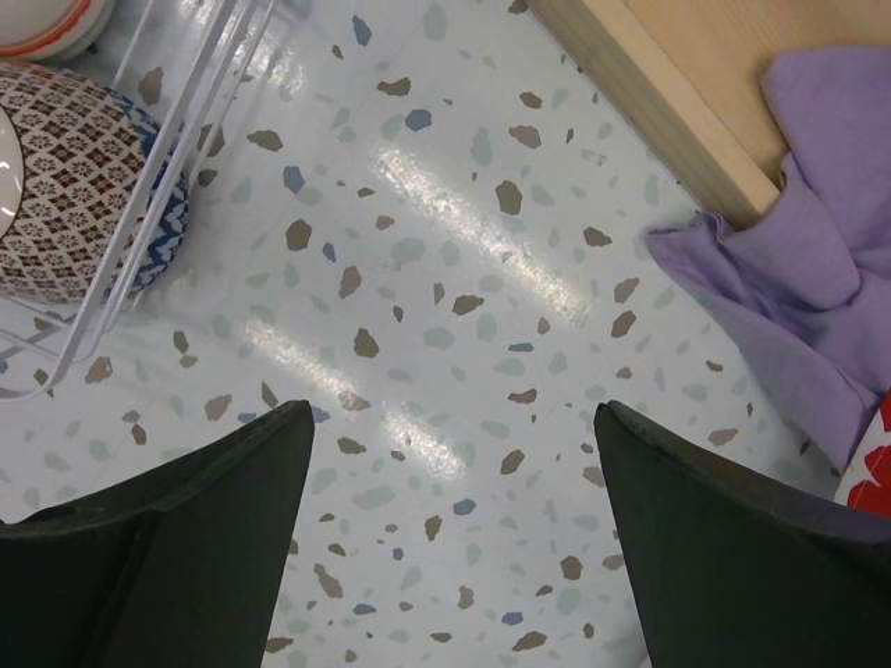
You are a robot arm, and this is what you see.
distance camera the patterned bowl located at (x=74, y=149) From where the picture was taken, the patterned bowl located at (x=74, y=149) is about 9.3 inches away.
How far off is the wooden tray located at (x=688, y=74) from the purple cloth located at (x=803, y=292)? The Euclidean distance from the purple cloth located at (x=803, y=292) to the wooden tray located at (x=688, y=74) measures 5.8 inches.
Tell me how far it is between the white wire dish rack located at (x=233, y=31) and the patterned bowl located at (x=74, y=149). The vector from the white wire dish rack located at (x=233, y=31) to the patterned bowl located at (x=74, y=149) has a length of 4.5 inches.
